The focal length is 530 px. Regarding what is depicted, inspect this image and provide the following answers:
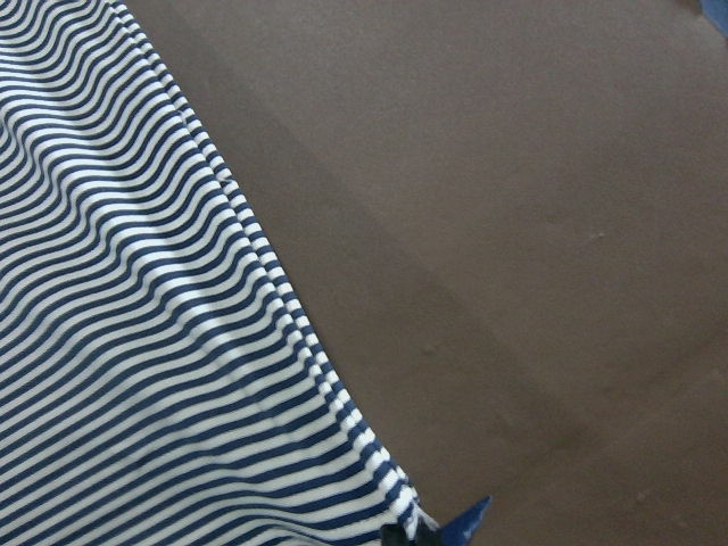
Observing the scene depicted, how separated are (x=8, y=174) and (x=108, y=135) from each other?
45mm

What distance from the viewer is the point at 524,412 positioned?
189 mm

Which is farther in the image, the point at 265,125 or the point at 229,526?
the point at 265,125

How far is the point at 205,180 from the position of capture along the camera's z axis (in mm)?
206

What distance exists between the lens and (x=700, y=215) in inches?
7.46

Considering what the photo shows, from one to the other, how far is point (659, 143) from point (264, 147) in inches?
6.00

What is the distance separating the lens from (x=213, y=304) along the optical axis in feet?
0.66

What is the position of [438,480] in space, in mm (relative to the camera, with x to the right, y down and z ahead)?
(26, 75, 189)

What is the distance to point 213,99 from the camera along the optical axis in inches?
8.82

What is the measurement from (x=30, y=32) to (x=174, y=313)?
5.77 inches

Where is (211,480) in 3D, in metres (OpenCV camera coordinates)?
(-0.055, 0.075, 0.189)

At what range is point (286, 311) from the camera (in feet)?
0.64

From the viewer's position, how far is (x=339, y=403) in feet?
0.59

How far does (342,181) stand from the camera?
0.690ft

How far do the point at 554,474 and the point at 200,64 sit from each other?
0.22 m

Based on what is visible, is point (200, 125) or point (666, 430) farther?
point (200, 125)

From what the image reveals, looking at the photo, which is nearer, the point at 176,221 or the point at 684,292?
the point at 684,292

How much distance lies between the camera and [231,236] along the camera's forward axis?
0.663ft

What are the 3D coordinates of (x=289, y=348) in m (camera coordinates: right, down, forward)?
(-0.027, 0.028, 0.190)

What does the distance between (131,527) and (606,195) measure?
0.21 meters

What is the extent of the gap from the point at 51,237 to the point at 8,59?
0.09m
